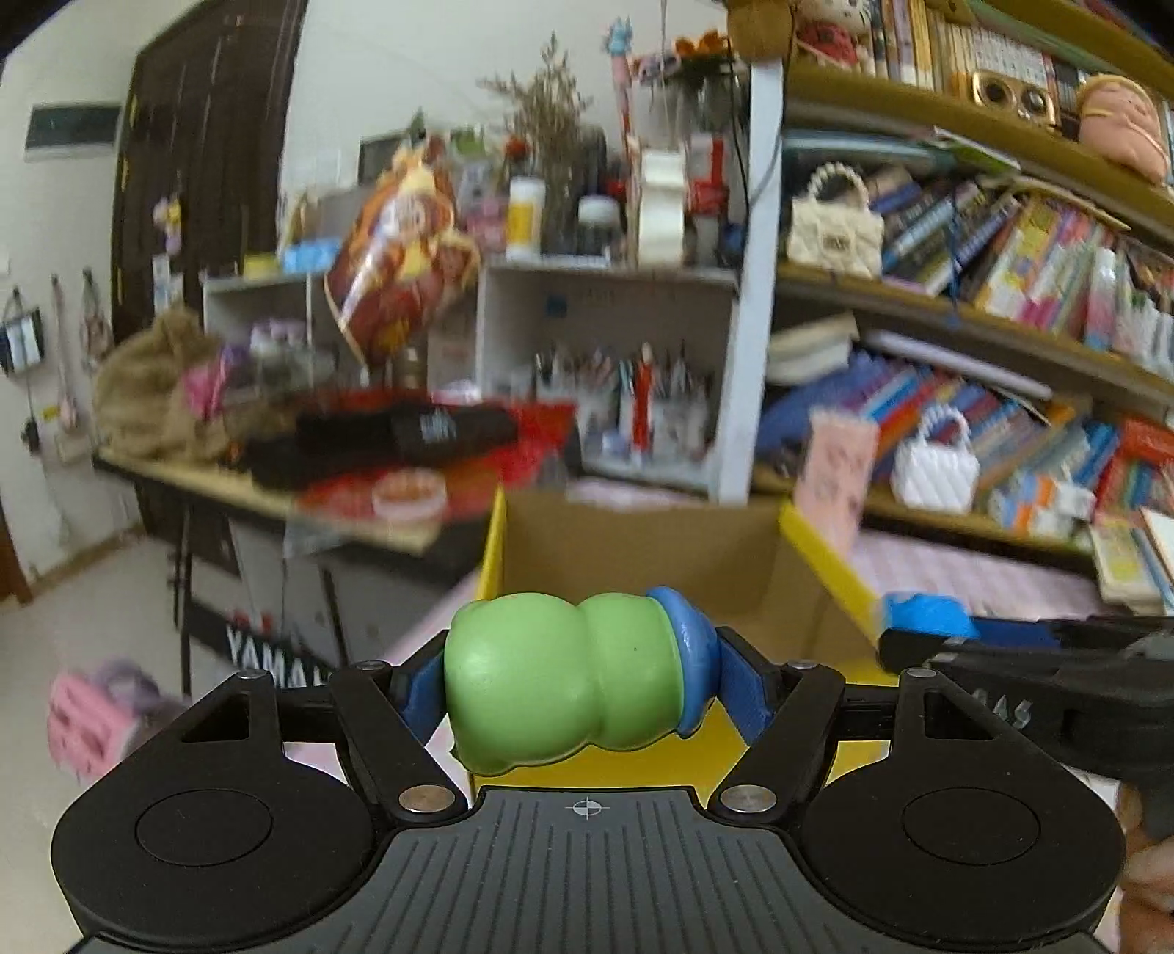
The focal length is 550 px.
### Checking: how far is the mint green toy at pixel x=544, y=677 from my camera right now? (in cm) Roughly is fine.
~12 cm.

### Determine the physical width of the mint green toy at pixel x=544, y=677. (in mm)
~35 mm.

